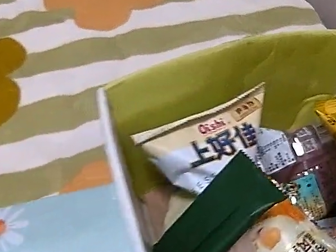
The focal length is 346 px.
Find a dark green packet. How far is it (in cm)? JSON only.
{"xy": [214, 219], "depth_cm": 23.2}
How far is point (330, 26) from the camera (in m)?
0.971
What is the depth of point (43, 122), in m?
0.657
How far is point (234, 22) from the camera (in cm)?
79.5
